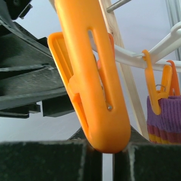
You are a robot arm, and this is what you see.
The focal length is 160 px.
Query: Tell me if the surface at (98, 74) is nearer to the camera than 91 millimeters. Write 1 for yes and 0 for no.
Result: 1
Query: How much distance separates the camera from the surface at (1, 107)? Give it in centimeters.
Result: It's 12.7 centimeters away.
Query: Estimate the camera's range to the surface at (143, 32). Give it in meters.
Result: About 0.554 meters.
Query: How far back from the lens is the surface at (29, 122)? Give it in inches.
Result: Maybe 19.5 inches.
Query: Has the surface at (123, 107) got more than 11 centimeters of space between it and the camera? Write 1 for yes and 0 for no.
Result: 0
